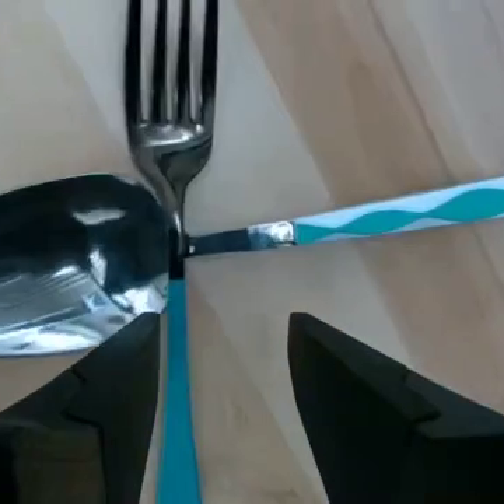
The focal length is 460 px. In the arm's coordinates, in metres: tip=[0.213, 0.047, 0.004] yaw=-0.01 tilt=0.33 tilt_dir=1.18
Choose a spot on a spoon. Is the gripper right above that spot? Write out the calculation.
Spoon: pixel (45, 275)
Going straight down, the gripper lands at: (219, 318)
Error right in the picture ≈ -0.044 m
Error up in the picture ≈ 0.013 m
Picture right, in the arm's axes = (cos(yaw), sin(yaw)) = (cos(-0.01), sin(-0.01)) = (1.000, -0.010)
Picture up, in the arm's axes = (-sin(yaw), cos(yaw)) = (0.010, 1.000)
Move = error right * picture right + error up * picture up = -0.044 * (1.000, -0.010) + 0.013 * (0.010, 1.000) = (-0.044, 0.013) m
Target = tip + move = (0.213, 0.047) + (-0.044, 0.013) = (0.169, 0.060) m
Distance to move = sqrt((-0.044)^2 + 0.013^2) = 0.046 m
Lined up (within 0.02 m)? 0.046 >= 0.02, so no
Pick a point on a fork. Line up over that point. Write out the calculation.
Fork: pixel (174, 84)
Going straight down, the gripper lands at: (219, 318)
Error right in the picture ≈ -0.014 m
Error up in the picture ≈ 0.060 m
Picture right, in the arm's axes = (cos(yaw), sin(yaw)) = (cos(-0.01), sin(-0.01)) = (1.000, -0.010)
Picture up, in the arm's axes = (-sin(yaw), cos(yaw)) = (0.010, 1.000)
Move = error right * picture right + error up * picture up = -0.014 * (1.000, -0.010) + 0.060 * (0.010, 1.000) = (-0.013, 0.060) m
Target = tip + move = (0.213, 0.047) + (-0.013, 0.060) = (0.200, 0.107) m
Distance to move = sqrt((-0.013)^2 + 0.060^2) = 0.061 m
Already lined up (within 0.02 m)? 0.061 >= 0.02, so no
